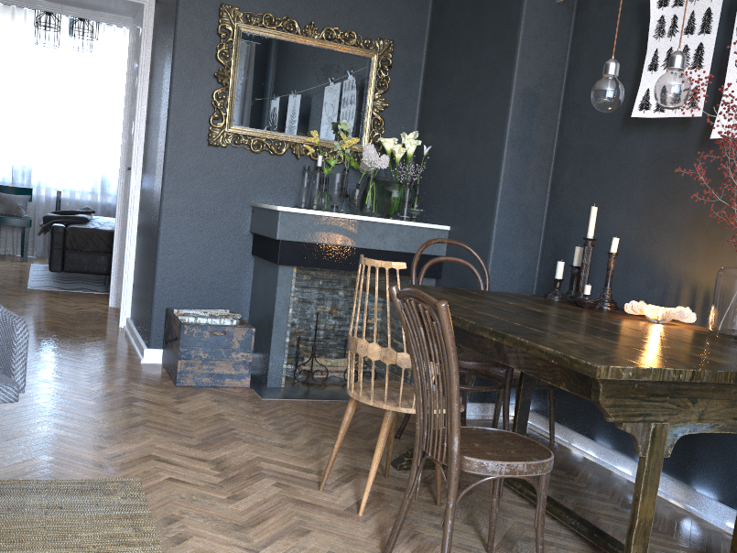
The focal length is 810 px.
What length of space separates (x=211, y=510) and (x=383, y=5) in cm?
338

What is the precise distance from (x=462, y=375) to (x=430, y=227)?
0.85 metres

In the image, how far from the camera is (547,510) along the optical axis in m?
2.80

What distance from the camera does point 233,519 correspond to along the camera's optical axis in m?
2.52

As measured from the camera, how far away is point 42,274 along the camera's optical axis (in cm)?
812

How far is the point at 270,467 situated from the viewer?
10.0ft

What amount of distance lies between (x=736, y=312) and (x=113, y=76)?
8.66m

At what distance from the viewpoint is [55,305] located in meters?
6.32

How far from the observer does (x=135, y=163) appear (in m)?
5.59

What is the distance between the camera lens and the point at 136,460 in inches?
117

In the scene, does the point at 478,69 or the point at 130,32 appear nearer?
the point at 478,69

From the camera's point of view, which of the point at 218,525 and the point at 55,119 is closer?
the point at 218,525

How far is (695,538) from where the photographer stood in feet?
9.13

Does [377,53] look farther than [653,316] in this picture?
Yes

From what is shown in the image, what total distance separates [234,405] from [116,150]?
6.70 meters

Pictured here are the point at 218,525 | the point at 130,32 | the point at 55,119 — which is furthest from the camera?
the point at 55,119

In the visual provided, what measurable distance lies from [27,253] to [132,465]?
22.6 ft

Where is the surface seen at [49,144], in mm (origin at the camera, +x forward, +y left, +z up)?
(9584, 3671, 1519)

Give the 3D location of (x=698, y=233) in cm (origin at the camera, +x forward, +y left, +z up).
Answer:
(322, -132, 17)

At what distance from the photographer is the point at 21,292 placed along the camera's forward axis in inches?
267

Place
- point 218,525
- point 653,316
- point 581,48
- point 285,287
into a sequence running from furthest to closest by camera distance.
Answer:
point 285,287
point 581,48
point 653,316
point 218,525

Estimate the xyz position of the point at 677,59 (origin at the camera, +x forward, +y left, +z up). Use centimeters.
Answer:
(250, -95, 67)

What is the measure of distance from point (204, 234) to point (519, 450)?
9.59 ft
